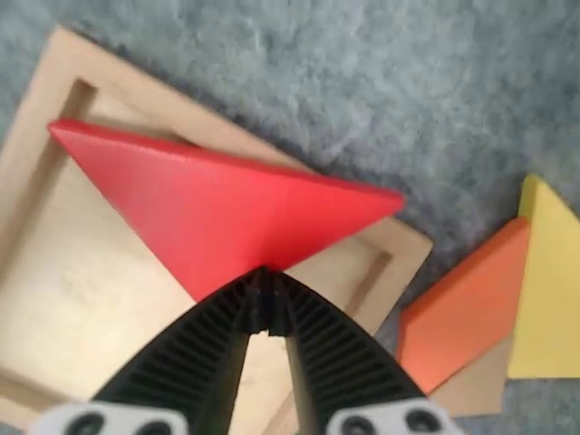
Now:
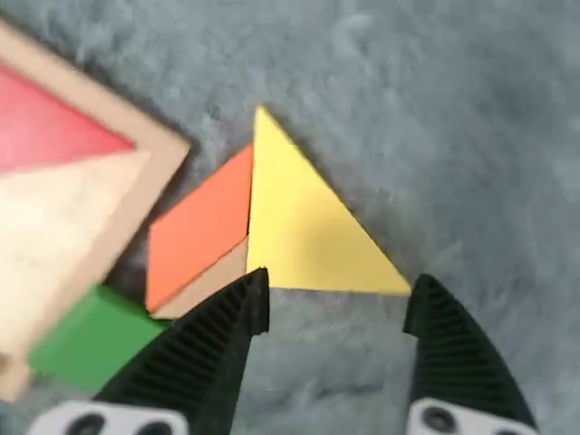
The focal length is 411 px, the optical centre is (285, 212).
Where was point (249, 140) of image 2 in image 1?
[514, 213]
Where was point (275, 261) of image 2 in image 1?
[546, 355]
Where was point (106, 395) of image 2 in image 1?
on the gripper
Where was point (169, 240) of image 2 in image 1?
[423, 340]
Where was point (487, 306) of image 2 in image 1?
out of view
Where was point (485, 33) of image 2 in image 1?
out of view
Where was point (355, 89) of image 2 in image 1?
out of view
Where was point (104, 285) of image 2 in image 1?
hidden
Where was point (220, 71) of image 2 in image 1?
[486, 136]
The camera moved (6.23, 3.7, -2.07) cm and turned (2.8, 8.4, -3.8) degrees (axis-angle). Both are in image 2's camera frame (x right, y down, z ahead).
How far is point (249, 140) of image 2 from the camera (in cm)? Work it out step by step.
Same point in image 1: (514, 213)
Lens distortion: small
Without the rotation = (514, 213) rotated by (-2.8, -8.4, 3.8) degrees = (440, 245)
Disparity in x = 440 - 249 = 191 px
Pixels from centre = 440 - 285 = 155 px
Depth = (focal length × move right - pixels from centre × move ahead) / disparity = (411 × 6.23 - 155 × (-2.07)) / 191 = (2560.53 - (-320.85)) / 191 = 2881.38 / 191 = 15.1 cm
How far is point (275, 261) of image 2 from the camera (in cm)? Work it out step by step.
Same point in image 1: (546, 355)
Lens distortion: small
Without the rotation = (546, 355) rotated by (-2.8, -8.4, 3.8) degrees = (462, 380)
Disparity in x = 462 - 275 = 187 px
Pixels from centre = 462 - 285 = 177 px
Depth = (focal length × move right - pixels from centre × move ahead) / disparity = (411 × 6.23 - 177 × (-2.07)) / 187 = (2560.53 - (-366.39)) / 187 = 2926.92 / 187 = 15.7 cm
